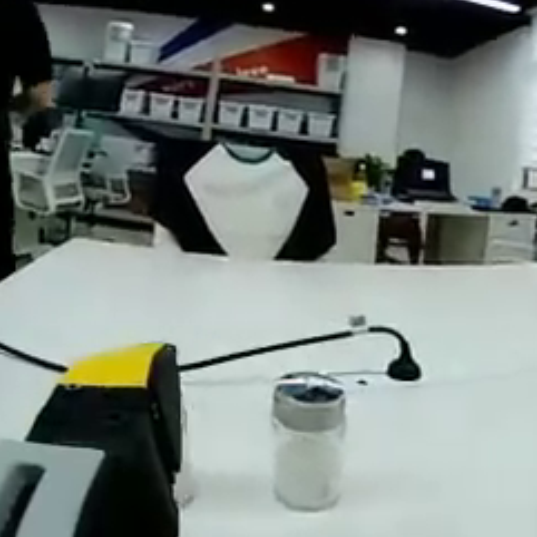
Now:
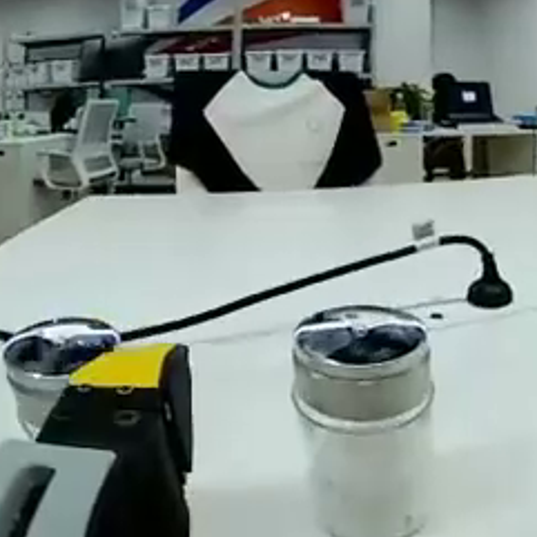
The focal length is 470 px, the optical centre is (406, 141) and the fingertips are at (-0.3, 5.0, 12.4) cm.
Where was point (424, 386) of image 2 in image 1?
[340, 419]
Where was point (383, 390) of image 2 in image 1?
[322, 416]
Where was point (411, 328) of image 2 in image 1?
[336, 388]
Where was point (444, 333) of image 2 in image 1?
[364, 394]
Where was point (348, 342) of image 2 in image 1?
[305, 392]
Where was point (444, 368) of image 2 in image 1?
[359, 417]
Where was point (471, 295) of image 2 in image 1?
[389, 370]
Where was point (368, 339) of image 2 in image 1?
[313, 391]
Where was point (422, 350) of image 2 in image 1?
[340, 399]
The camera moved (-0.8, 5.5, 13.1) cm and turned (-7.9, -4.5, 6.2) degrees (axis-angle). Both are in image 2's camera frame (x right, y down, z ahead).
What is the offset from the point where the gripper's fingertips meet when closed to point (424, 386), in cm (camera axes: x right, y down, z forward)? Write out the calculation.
Match in image 1: (340, 419)
Lens distortion: too large to triangulate
Depth ≈ 13.1 cm
Right of the camera ≈ 0.6 cm
Down from the camera ≈ 7.6 cm
From the fingertips = (right, down, depth) - fingertips = (0.6, 7.6, 13.1) - (-0.3, 5.0, 12.4) = (0.9, 2.6, 0.7) cm
Is that point where the fingertips would close? no
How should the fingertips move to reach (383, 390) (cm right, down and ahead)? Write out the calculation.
Match in image 1: (322, 416)
Lens distortion: too large to triangulate
Depth ≈ 12.2 cm
Right of the camera ≈ -0.6 cm
Down from the camera ≈ 7.2 cm
From the fingertips = (right, down, depth) - fingertips = (-0.6, 7.2, 12.2) - (-0.3, 5.0, 12.4) = (-0.3, 2.2, -0.2) cm
Is that point where the fingertips would close? no
